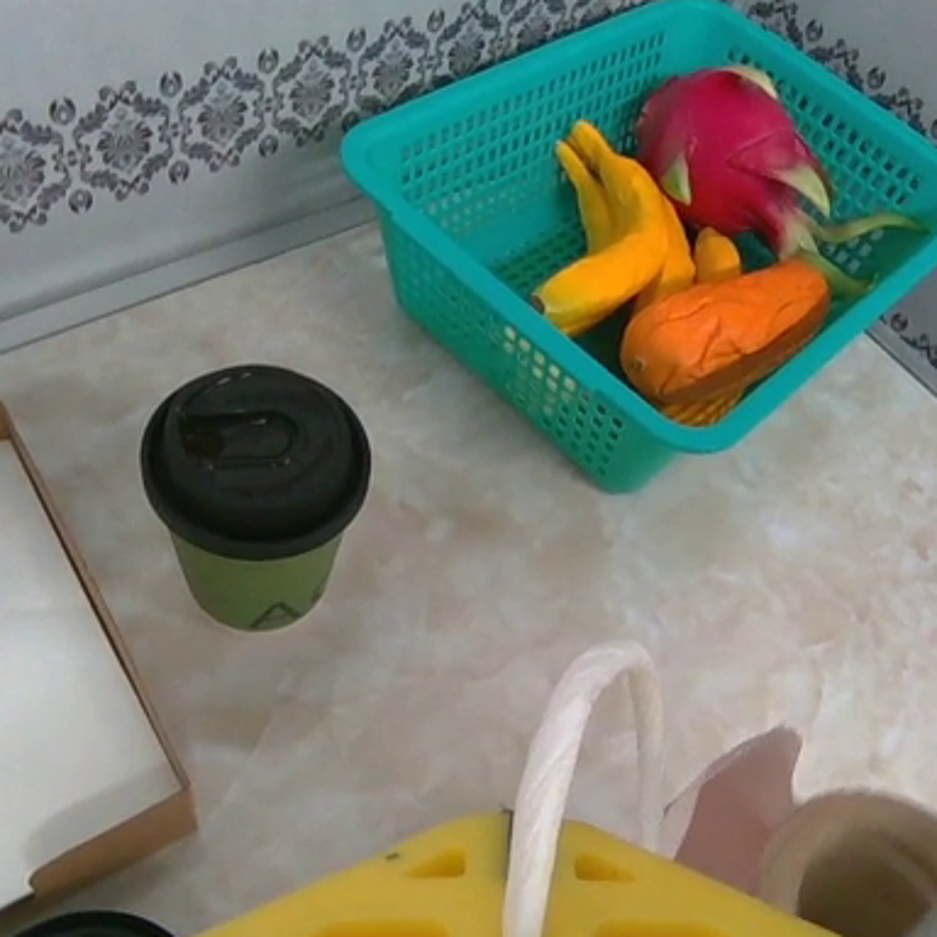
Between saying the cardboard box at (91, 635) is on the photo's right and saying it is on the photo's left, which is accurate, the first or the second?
the second
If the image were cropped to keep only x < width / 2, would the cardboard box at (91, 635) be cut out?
no
